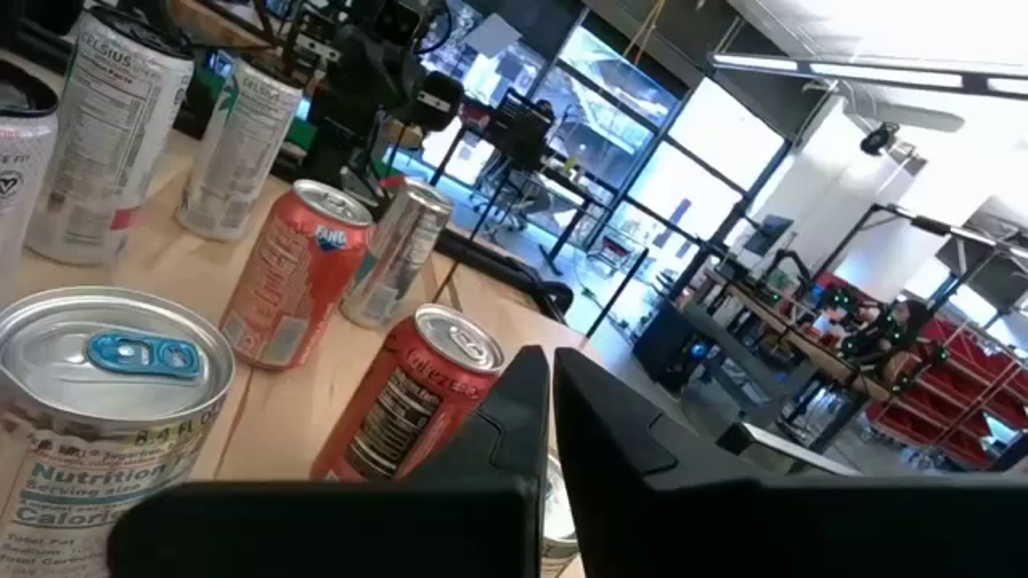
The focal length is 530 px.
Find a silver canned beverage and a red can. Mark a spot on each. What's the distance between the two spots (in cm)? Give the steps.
Silver canned beverage: at (116, 362), depth ~ 16.3 cm
Red can: at (312, 241), depth ~ 32.0 cm
Gap in the image plane ~ 5.1 cm
Depth gap = 32.0 - 16.3 = 15.7 cm
Distance = sqrt(gap in the image plane**2 + depth gap**2) = sqrt(5.1**2 + 15.7**2) = 16.5 cm
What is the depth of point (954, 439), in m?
2.953
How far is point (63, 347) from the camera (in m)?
0.157
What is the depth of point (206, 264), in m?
0.395
